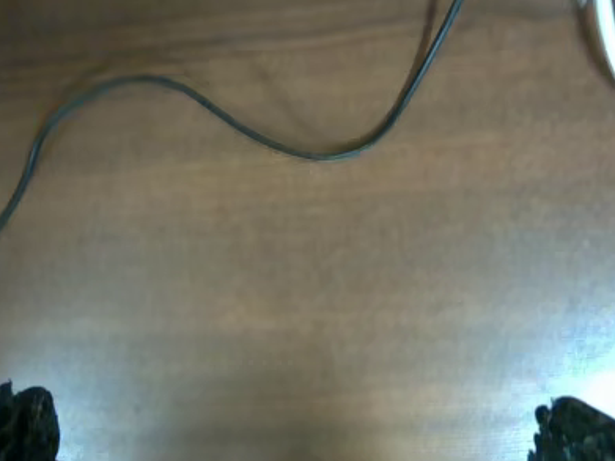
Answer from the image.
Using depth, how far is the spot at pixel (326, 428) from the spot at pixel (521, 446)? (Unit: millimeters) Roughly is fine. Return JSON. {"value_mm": 127}
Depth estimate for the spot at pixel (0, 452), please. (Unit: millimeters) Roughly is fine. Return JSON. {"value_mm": 77}
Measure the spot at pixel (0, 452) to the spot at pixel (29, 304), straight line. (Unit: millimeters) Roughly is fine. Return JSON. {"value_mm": 340}
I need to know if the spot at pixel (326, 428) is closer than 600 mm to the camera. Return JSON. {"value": true}
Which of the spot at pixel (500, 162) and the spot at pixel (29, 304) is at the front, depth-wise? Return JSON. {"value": "spot at pixel (500, 162)"}
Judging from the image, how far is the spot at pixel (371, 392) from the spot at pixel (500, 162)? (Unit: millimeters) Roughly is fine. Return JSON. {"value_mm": 171}
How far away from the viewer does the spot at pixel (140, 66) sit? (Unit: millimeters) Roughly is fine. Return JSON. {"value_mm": 355}
